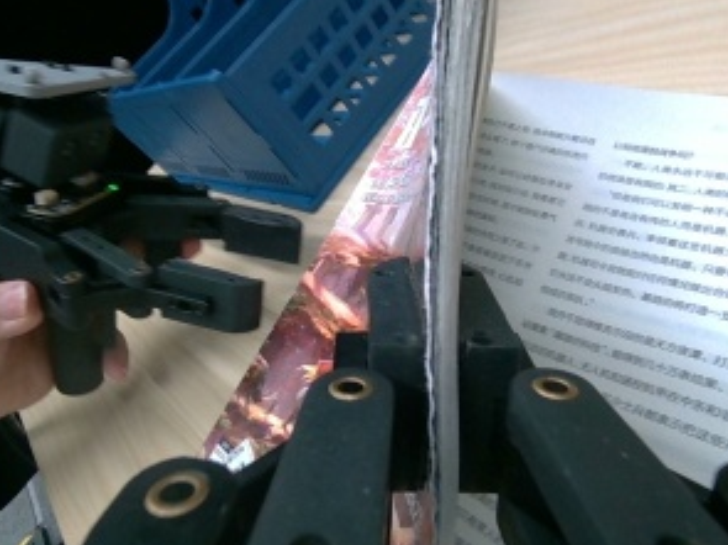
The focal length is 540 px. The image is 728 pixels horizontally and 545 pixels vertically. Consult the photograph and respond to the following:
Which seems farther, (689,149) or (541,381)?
(689,149)

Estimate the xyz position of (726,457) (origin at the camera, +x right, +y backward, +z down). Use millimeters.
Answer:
(91, -133, 47)

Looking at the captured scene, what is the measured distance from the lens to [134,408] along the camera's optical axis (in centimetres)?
30.1

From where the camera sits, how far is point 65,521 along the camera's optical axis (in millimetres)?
274

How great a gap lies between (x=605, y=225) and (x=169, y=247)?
0.21 metres

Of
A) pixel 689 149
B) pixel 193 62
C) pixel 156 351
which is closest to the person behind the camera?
pixel 689 149

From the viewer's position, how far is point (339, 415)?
6.8 centimetres

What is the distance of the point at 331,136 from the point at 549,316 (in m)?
0.18

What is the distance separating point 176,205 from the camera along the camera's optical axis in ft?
0.87

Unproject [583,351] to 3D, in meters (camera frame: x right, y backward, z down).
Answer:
(0.071, -0.172, 0.025)

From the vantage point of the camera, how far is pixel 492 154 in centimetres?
26.0

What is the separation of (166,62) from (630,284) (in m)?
0.39

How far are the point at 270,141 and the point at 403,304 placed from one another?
8.70 inches

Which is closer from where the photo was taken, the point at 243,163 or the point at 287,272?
the point at 287,272

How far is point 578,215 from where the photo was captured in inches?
8.15

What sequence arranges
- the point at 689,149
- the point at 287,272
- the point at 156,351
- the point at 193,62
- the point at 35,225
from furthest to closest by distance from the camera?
the point at 193,62 → the point at 156,351 → the point at 287,272 → the point at 35,225 → the point at 689,149

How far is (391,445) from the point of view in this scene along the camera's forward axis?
0.211 feet

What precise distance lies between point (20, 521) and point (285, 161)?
1608 millimetres

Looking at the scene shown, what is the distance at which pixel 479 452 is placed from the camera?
0.08 m

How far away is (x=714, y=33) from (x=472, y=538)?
22.8 centimetres

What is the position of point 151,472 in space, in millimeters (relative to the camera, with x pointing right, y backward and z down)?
(-24, -61, 22)

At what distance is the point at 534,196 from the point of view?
22.7 cm

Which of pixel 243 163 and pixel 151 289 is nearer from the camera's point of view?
pixel 151 289
